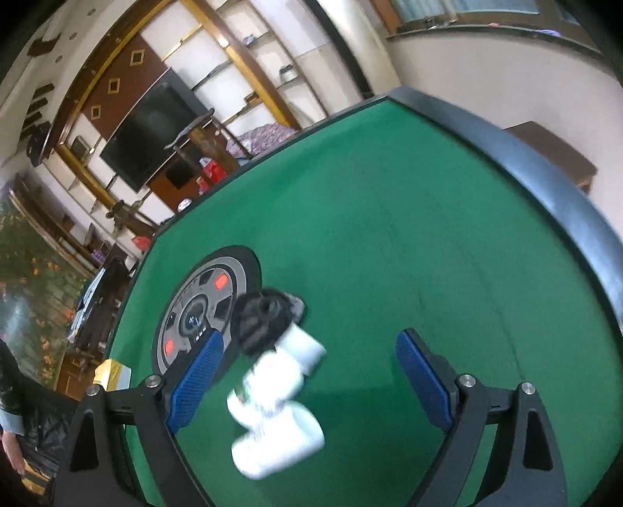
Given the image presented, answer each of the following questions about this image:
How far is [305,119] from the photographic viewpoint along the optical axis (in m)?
1.875

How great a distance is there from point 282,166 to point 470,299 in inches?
16.09

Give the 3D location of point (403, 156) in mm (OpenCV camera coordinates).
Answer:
(119, -137, 271)

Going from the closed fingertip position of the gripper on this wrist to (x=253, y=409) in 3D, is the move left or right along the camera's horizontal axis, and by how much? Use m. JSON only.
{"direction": "left", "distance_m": 0.038}

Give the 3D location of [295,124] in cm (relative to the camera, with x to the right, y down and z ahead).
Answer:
(-13.2, -121.5, 186.7)

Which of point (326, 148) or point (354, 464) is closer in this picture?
point (354, 464)

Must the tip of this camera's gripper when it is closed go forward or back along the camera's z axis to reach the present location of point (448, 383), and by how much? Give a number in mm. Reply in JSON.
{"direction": "back", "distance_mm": 63}

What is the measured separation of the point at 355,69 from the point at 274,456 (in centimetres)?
190.9

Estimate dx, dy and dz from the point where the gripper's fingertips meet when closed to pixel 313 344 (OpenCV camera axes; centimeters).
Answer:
(0.1, 2.2, 3.6)

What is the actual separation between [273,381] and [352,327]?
7.0 centimetres

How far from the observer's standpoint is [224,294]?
28.3 cm

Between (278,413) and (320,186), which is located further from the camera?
(320,186)

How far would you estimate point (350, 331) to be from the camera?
0.174 m

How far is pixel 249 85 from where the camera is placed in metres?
1.622

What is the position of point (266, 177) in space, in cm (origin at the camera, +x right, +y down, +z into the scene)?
(-8.7, -17.0, 44.9)

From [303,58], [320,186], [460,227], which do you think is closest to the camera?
[460,227]

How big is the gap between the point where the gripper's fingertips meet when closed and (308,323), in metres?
0.070

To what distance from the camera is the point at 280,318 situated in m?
0.192

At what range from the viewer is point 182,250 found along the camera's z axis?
1.523 feet

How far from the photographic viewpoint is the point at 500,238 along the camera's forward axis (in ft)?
0.480

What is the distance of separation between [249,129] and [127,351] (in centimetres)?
212.7

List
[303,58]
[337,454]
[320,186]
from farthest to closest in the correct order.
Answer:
[303,58] → [320,186] → [337,454]

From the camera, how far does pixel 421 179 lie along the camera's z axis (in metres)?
0.230

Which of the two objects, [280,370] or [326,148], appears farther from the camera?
[326,148]

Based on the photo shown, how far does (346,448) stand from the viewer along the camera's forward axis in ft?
0.392

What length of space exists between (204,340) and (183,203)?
262.4 centimetres

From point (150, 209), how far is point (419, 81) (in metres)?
3.046
